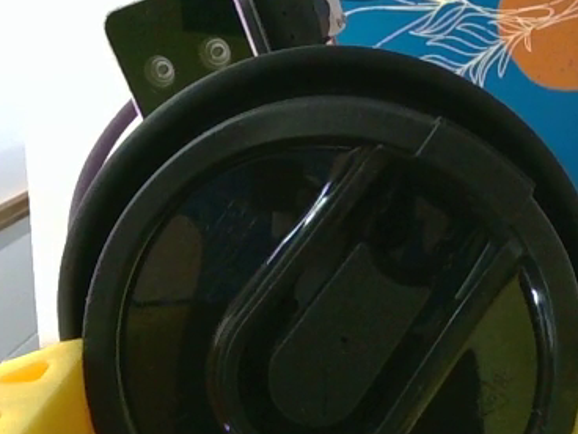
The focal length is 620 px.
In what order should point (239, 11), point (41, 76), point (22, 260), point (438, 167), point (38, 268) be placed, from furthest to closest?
point (22, 260)
point (38, 268)
point (41, 76)
point (239, 11)
point (438, 167)

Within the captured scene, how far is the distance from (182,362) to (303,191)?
0.029 metres

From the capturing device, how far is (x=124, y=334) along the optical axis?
0.090 m

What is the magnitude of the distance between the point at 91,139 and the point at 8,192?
45.27 inches

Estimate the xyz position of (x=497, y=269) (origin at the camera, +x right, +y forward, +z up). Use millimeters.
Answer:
(28, 83, -7)

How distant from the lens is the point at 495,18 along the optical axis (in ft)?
2.146

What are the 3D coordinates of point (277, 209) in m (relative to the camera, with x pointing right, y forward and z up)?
(-0.002, 0.087, 0.001)

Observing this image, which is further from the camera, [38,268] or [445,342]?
[38,268]

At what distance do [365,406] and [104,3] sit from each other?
30.49 inches

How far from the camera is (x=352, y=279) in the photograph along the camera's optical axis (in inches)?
3.35

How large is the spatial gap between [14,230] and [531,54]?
170.1cm

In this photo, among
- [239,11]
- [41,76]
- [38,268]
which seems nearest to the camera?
[239,11]

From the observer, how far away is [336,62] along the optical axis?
93 millimetres

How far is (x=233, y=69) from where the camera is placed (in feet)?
0.311

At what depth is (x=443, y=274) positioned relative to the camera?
8.5 cm

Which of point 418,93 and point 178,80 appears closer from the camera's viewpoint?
point 418,93

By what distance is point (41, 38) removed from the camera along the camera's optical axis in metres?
0.803

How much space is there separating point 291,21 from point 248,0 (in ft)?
0.043

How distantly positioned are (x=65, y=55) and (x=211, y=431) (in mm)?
804

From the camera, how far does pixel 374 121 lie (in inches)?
3.19

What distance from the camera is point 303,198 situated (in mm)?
86

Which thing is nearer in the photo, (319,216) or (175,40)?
(319,216)

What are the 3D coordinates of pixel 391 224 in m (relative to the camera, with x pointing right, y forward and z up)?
(0.014, 0.085, -0.001)
